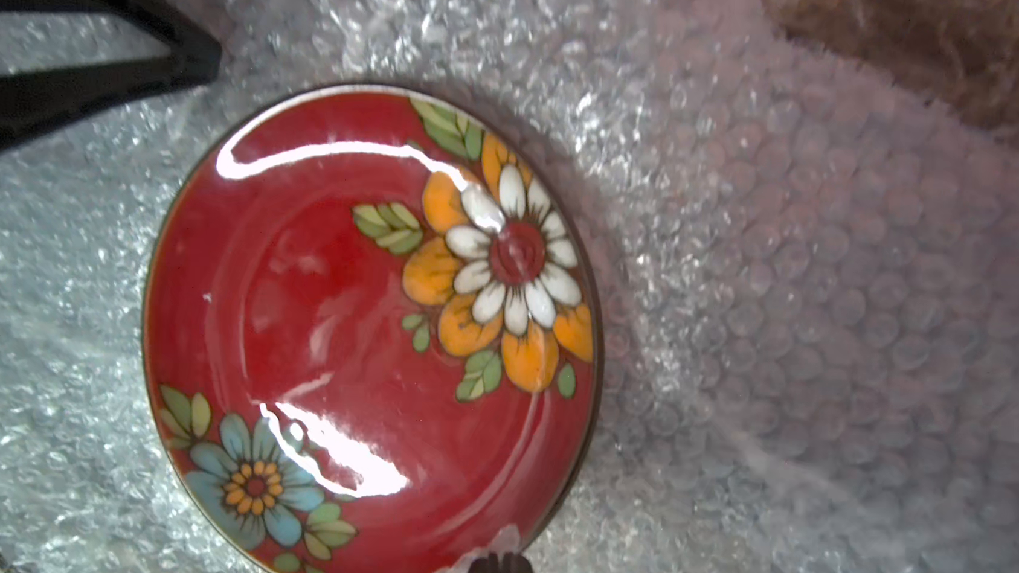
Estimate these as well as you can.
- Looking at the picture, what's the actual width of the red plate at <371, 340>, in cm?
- 16.1 centimeters
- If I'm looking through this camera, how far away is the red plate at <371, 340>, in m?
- 0.147 meters
